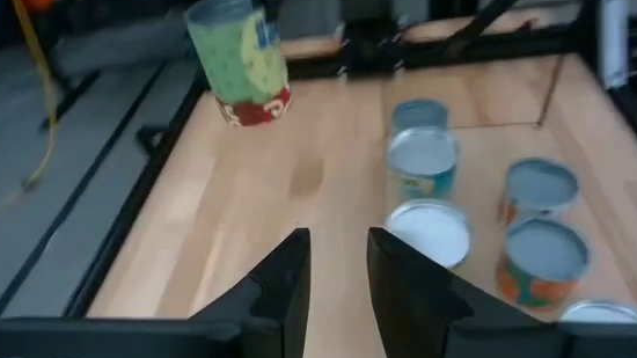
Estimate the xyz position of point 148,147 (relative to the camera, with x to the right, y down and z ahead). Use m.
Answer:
(-0.325, -0.060, 0.701)

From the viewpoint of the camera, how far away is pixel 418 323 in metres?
0.070

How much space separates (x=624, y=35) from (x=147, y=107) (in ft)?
9.051

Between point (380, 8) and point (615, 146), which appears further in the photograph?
point (380, 8)

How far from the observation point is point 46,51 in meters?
2.903

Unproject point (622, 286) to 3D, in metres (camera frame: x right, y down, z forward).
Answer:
(0.308, 0.109, 0.391)

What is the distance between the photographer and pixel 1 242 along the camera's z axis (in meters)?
1.979

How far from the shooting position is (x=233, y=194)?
1.904 ft

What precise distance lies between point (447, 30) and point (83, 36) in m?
4.088

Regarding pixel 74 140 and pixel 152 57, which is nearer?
pixel 74 140

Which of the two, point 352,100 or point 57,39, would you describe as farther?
point 57,39

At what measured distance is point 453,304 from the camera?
0.064m

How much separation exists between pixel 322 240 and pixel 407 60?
0.414 metres

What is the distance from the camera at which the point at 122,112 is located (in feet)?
8.951

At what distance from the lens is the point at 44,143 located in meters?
2.632

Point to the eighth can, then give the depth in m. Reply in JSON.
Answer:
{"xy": [241, 58], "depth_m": 0.234}

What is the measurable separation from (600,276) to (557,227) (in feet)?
0.391

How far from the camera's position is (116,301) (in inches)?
18.91
